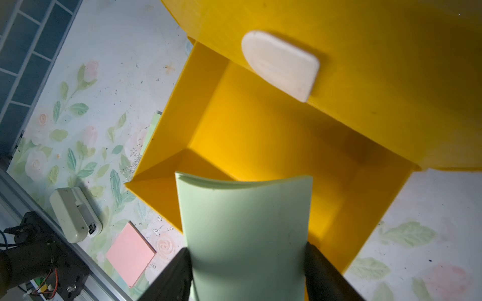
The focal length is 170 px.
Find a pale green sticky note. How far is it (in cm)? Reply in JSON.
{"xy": [245, 221], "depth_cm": 7.1}
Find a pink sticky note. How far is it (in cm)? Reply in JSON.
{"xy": [131, 253], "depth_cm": 30.7}
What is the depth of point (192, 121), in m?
0.192
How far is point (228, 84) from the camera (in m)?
0.193
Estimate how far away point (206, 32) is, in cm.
10.4
